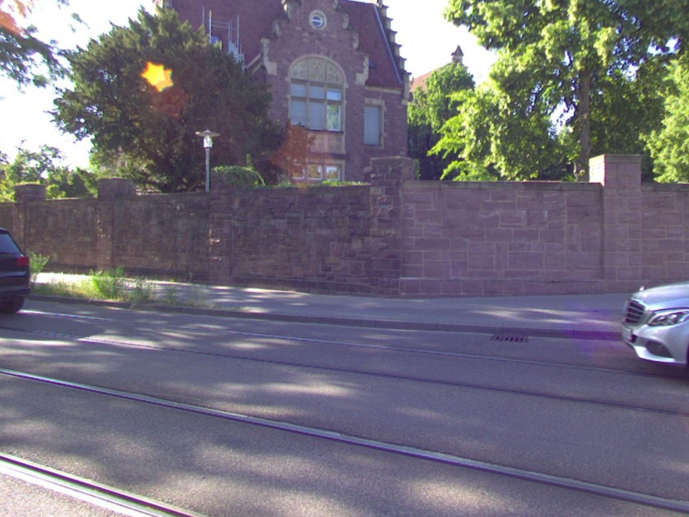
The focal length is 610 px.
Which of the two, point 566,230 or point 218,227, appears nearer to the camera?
point 566,230

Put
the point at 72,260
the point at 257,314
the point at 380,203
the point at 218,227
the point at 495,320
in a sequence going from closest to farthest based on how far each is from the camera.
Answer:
1. the point at 495,320
2. the point at 257,314
3. the point at 380,203
4. the point at 218,227
5. the point at 72,260

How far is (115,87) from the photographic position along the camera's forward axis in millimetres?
22516

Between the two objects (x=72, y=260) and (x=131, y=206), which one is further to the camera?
(x=72, y=260)

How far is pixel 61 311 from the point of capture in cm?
1235

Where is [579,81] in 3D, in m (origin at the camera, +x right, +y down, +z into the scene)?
(7.42, -5.43, 18.78)

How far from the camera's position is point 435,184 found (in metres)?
12.1

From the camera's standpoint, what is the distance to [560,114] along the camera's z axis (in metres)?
19.7

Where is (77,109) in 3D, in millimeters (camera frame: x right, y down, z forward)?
(-10053, -5454, 23251)

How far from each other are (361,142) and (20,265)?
2851 cm

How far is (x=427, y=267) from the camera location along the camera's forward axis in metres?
12.1

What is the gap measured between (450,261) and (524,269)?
4.88ft

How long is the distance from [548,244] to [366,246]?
3660 mm

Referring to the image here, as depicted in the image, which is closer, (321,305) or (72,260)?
(321,305)

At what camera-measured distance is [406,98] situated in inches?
1669

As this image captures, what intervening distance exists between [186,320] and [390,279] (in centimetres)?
396

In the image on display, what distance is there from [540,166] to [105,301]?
16.8 meters

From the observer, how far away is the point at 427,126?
232 ft

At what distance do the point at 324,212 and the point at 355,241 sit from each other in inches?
41.5

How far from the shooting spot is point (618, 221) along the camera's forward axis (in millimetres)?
11941

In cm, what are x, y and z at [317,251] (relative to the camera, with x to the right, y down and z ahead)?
(-58, -16, 1346)

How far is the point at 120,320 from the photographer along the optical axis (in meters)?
11.1

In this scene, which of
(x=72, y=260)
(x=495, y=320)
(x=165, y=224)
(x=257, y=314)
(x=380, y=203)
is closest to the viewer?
(x=495, y=320)
